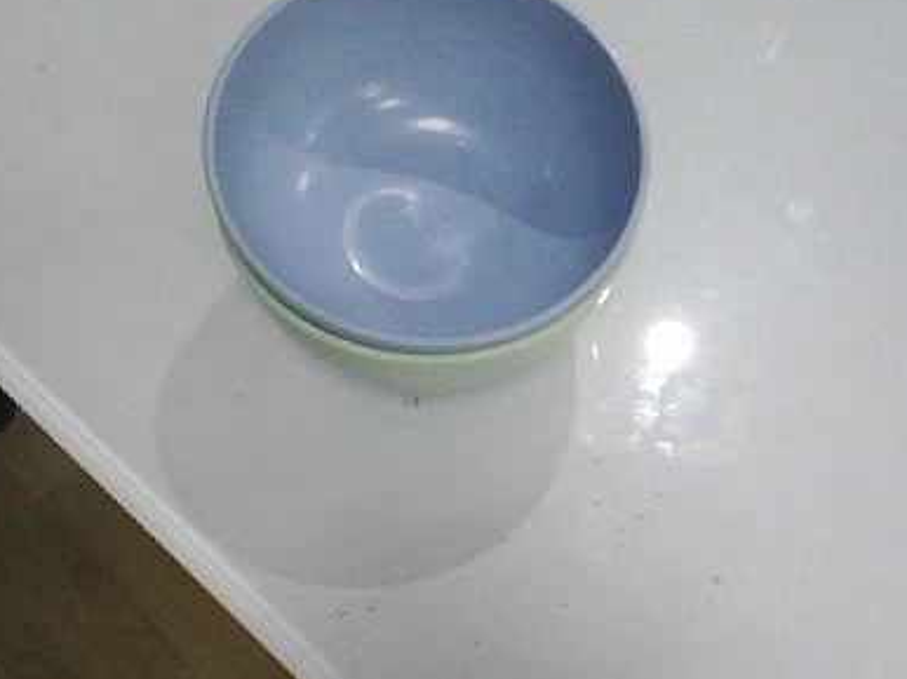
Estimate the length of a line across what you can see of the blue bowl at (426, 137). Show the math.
True size ≈ 13.4 cm
Edge pixels: (205, 157), (642, 157)
Apparent size = 642 − 205 = 437 px
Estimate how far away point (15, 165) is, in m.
0.44
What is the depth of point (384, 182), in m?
0.41
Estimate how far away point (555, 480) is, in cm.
38.5
